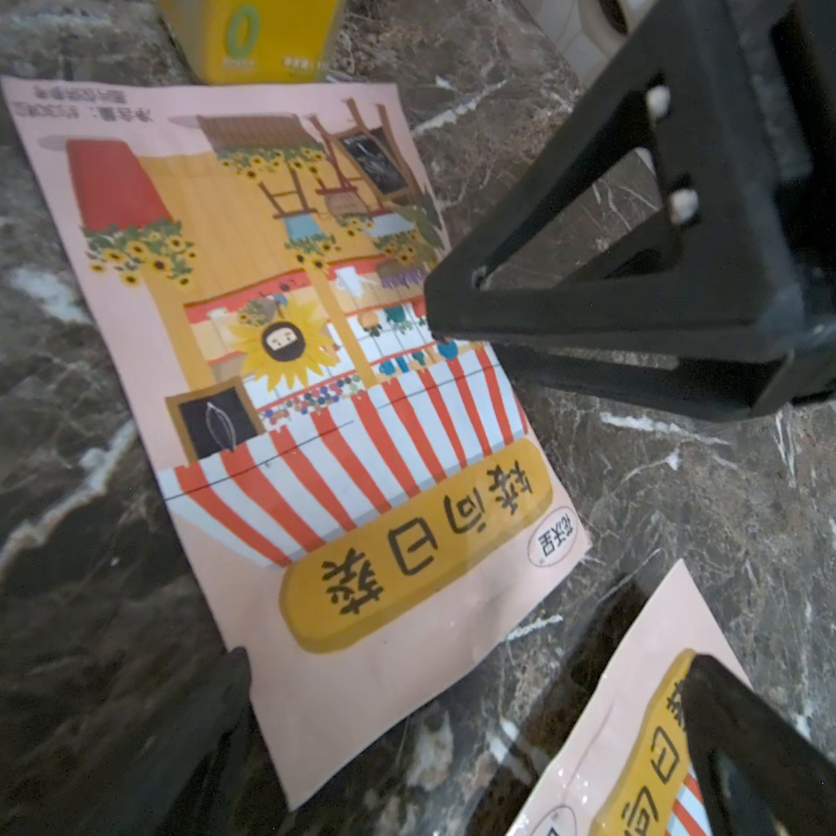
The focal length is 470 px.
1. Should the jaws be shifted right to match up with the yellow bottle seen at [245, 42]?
No
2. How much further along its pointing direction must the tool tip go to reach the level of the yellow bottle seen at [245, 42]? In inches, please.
4.4 in
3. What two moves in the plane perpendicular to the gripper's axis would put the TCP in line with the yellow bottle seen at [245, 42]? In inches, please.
2.6 in left, 4.7 in up
